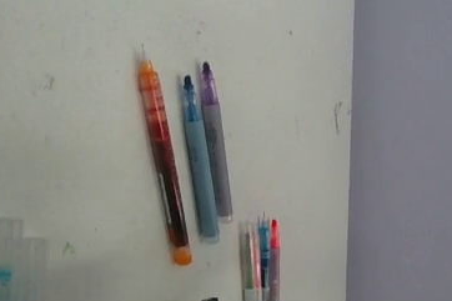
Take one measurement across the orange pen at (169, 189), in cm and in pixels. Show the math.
True size ≈ 11.9 cm
Edges: (142, 50), (185, 265)
Apparent size = √((185 − 142)² + (265 − 50)²) = 219 px
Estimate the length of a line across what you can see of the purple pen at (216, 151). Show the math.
True size ≈ 10.2 cm
Edges: (205, 62), (225, 221)
Apparent size = √((225 − 205)² + (221 − 62)²) = 160 px
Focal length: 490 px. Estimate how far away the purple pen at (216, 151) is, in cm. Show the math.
Depth = focal length × true size / apparent size = 490 × 10.2 / 160 = 31.2 cm
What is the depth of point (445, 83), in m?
0.715
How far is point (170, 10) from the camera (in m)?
0.264
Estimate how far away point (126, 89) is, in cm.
23.4
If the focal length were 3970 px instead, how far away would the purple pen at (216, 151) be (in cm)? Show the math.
Depth = focal length × true size / apparent size = 3970 × 10.2 / 160 = 253.1 cm
